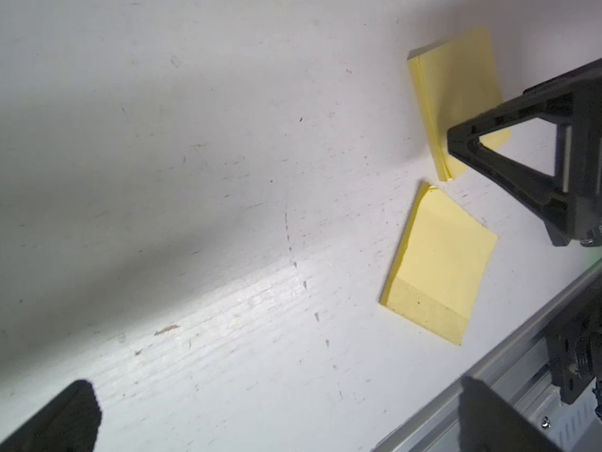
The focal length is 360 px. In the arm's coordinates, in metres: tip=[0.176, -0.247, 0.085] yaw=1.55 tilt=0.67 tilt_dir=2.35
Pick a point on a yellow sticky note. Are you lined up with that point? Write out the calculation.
Yellow sticky note: at (445, 249)
Going straight down, the gripper lands at: (205, 314)
Gap right in the image ~ 0.159 m
Gap up in the image ~ 0.016 m
Image right, in the arm's axes = (cos(yaw), sin(yaw)) = (cos(1.55), sin(1.55)) = (0.021, 1.000)
Image up, in the arm's axes = (-sin(yaw), cos(yaw)) = (-1.000, 0.021)
Move = gap right * image right + gap up * image up = 0.159 * (0.021, 1.000) + 0.016 * (-1.000, 0.021) = (-0.013, 0.159) m
Target = tip + move = (0.176, -0.247) + (-0.013, 0.159) = (0.163, -0.088) m
Distance to move = sqrt((-0.013)**2 + 0.159**2) = 0.160 m
Lined up (within 0.02 m)? 0.160 >= 0.02, so no
